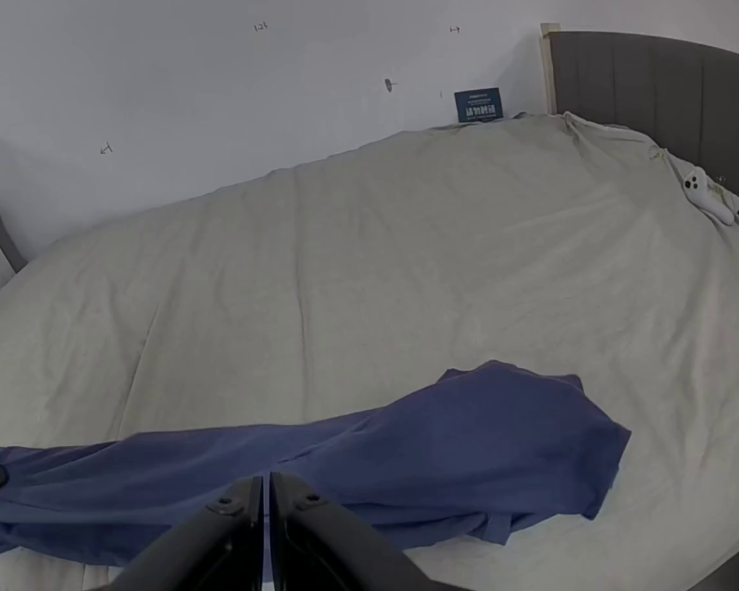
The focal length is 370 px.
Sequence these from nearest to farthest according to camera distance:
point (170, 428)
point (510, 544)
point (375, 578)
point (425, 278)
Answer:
1. point (375, 578)
2. point (510, 544)
3. point (170, 428)
4. point (425, 278)

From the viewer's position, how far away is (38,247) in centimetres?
109.0

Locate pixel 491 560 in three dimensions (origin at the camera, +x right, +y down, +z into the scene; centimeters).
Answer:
(9.6, 17.4, 20.6)

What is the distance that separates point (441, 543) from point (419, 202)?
0.55m

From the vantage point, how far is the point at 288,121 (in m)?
1.09

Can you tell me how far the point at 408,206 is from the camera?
652 millimetres

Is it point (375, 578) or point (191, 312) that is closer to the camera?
point (375, 578)

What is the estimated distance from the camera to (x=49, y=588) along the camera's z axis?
0.16m

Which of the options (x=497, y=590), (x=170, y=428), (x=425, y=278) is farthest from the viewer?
(x=425, y=278)

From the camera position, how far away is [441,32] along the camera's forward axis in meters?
1.03

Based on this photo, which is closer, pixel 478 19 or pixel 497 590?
pixel 497 590

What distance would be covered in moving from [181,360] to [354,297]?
228mm

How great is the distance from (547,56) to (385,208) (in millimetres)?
994

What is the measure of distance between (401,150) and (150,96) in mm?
811

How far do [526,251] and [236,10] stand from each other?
1.06 m

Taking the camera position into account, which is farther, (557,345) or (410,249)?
(410,249)

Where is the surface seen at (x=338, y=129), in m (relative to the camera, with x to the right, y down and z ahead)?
(-0.080, -0.543, 1.143)

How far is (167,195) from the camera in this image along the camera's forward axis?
3.702 ft

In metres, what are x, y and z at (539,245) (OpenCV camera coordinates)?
(0.244, -0.071, 0.497)

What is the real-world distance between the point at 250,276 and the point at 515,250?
38.7cm

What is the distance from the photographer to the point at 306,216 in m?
0.69

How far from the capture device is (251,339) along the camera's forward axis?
0.42 meters

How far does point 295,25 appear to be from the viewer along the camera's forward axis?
3.078 ft
